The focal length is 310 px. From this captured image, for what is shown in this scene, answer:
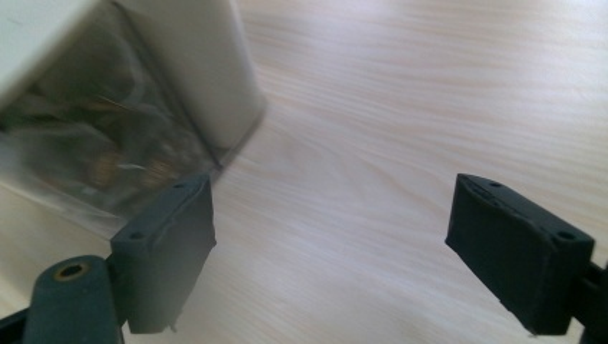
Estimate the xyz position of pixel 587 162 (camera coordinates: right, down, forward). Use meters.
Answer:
(0.157, -0.005, 0.172)

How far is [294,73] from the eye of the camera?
255 mm

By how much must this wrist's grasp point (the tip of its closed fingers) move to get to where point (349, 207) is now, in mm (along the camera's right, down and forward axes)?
(18, 14, 68)

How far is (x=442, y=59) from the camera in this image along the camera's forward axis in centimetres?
23.6

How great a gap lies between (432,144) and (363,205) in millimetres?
61

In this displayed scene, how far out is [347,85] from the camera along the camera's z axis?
23.7 cm

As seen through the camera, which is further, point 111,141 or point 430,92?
point 430,92

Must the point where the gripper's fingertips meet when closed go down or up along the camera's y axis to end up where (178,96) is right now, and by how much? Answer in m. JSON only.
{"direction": "up", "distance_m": 0.044}

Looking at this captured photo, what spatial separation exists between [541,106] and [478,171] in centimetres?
6.7

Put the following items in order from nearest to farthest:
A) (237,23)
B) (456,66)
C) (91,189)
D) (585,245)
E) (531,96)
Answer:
1. (585,245)
2. (91,189)
3. (237,23)
4. (531,96)
5. (456,66)

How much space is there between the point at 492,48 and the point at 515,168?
4.36 inches

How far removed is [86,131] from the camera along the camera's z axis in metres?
0.126

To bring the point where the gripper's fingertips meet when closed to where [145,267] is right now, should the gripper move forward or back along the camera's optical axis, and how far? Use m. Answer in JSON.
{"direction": "back", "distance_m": 0.049}

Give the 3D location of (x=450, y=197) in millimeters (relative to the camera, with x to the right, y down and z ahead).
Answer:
(82, 14, 174)

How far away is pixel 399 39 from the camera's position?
0.845ft

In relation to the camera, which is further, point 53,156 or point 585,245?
point 53,156

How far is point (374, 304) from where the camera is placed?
150 mm

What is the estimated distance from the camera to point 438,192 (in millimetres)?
176

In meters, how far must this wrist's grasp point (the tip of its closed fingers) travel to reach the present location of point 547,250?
0.065

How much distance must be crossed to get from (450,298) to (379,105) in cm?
13.1

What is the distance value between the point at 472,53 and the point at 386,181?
13.2 centimetres

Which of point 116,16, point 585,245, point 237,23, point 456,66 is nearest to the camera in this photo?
point 585,245

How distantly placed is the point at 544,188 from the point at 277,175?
151 millimetres

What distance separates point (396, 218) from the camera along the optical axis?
0.564 feet

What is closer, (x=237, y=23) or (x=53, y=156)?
(x=53, y=156)

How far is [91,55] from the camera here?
114 mm

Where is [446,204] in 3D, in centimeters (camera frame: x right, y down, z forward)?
(7.9, 1.8, 17.2)
